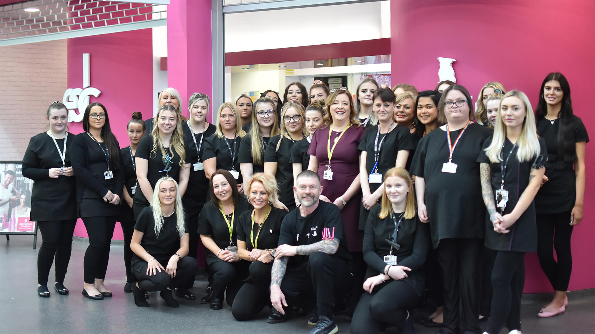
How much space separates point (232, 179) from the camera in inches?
153

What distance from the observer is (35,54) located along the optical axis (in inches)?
341

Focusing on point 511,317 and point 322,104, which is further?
point 322,104

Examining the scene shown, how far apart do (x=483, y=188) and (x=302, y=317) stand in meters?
1.61

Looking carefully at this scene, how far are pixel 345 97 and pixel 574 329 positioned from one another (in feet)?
7.24

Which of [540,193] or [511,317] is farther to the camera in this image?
[540,193]

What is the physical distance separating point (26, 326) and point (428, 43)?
3771 millimetres

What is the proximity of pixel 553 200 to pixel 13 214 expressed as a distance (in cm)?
663

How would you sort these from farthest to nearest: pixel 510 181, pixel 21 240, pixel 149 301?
pixel 21 240 → pixel 149 301 → pixel 510 181

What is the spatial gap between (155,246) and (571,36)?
3740mm

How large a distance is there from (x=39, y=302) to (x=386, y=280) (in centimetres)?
281

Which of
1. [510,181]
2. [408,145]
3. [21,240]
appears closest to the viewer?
[510,181]

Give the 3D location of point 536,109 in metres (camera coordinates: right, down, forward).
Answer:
(1.82, -0.44, 3.74)

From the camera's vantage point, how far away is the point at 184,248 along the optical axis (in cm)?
396

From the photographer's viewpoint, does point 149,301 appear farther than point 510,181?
Yes

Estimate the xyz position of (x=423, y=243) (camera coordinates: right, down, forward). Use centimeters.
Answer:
(80, 49, 314)

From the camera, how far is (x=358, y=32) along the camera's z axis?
6.21 metres

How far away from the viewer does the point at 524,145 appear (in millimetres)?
2818

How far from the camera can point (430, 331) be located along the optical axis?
3.26 m

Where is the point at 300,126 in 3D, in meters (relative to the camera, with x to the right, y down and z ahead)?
(0.03, -0.33, 4.00)

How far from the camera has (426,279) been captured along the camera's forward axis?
3529 mm

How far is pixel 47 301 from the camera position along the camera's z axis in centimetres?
401

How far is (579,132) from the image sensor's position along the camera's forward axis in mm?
3561
